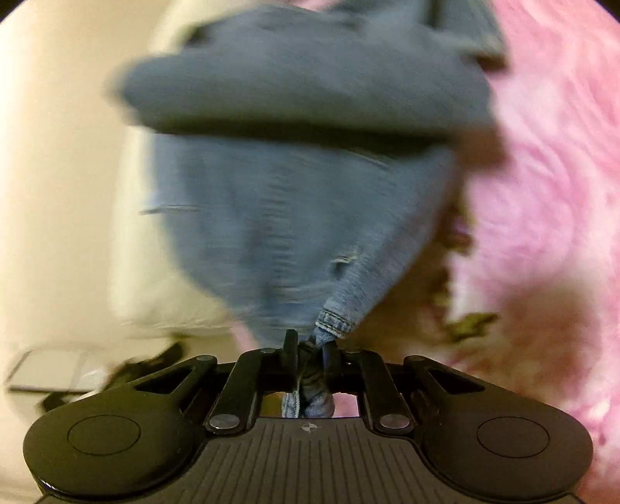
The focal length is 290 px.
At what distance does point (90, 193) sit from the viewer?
683 mm

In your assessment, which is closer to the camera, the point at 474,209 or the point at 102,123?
the point at 474,209

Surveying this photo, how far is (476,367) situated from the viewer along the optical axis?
0.596ft

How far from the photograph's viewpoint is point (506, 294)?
167mm

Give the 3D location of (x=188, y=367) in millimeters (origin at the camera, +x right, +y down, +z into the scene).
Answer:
(-39, 31, 83)

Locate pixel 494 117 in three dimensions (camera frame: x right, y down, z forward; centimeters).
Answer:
(13.9, -11.5, 16.4)

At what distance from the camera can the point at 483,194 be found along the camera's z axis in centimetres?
17.9

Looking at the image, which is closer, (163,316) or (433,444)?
(433,444)

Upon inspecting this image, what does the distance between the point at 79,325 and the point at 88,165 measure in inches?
20.54

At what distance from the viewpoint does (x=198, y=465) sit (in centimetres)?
4.3

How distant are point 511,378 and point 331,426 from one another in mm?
174

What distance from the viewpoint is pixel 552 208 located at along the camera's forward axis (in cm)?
13.7

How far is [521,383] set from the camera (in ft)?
0.492

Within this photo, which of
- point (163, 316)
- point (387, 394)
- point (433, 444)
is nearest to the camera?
point (433, 444)

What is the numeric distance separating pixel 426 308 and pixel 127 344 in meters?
0.979

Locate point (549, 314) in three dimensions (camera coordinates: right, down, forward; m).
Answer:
(0.155, 0.030, 0.139)

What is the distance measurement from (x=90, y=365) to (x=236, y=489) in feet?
3.562

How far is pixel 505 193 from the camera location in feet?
0.541

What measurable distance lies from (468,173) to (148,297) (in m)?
0.765

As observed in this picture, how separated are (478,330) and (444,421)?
0.158 metres

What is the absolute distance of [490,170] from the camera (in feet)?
0.568

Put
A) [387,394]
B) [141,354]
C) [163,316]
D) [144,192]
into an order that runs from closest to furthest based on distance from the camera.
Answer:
[387,394]
[144,192]
[163,316]
[141,354]
